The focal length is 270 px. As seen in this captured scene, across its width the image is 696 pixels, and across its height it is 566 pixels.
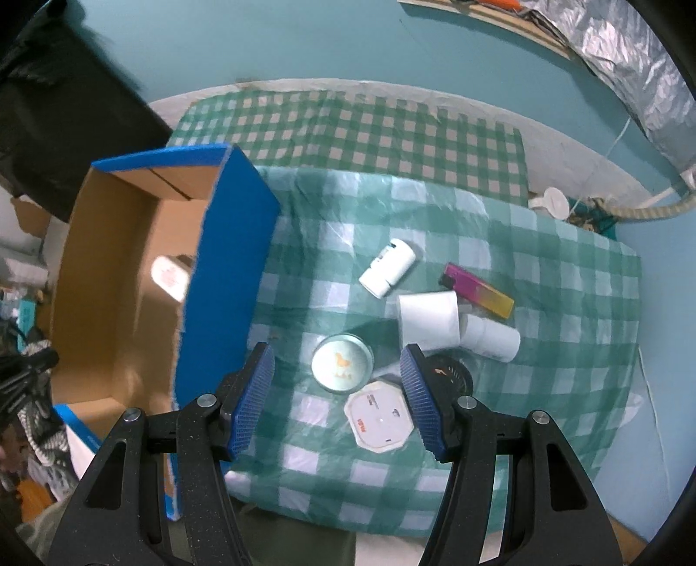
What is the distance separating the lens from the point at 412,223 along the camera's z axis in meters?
0.253

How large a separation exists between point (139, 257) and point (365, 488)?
39.1cm

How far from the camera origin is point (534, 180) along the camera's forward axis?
76.1 centimetres

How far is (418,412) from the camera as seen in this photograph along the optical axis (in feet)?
0.290

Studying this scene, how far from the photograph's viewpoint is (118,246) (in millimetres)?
269

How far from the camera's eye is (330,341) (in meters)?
0.181

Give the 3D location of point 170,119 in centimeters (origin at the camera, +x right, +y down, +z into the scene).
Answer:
(-76.3, -73.9, 88.3)

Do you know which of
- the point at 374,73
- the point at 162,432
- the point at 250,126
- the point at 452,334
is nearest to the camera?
the point at 162,432

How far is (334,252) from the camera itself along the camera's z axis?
0.258 m

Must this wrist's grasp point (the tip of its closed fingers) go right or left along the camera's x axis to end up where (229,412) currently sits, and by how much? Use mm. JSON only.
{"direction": "left", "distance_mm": 34}

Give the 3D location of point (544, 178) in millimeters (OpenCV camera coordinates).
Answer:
(775, -383, 725)

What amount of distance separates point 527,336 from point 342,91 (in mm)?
779

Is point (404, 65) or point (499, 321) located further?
point (404, 65)

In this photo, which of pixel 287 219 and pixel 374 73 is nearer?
pixel 287 219

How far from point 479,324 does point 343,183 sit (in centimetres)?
19.0

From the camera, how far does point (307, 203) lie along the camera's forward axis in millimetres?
269

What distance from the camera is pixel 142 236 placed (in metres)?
0.292

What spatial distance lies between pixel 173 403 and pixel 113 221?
26.9 centimetres

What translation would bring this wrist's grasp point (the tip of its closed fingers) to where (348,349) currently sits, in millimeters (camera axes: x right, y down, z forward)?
(7, 10, 51)

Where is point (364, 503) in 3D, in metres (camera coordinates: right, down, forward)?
(0.029, 0.237, 0.212)

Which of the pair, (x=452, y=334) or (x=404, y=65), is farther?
(x=404, y=65)

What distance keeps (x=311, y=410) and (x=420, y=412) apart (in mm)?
178

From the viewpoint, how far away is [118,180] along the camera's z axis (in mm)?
240

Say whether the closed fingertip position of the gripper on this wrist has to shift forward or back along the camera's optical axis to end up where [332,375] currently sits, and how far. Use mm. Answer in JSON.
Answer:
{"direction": "forward", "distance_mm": 48}

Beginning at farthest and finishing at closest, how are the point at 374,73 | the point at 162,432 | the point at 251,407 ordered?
the point at 374,73
the point at 251,407
the point at 162,432

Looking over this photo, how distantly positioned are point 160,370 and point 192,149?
0.251m

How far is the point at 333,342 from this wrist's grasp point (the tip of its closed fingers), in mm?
52
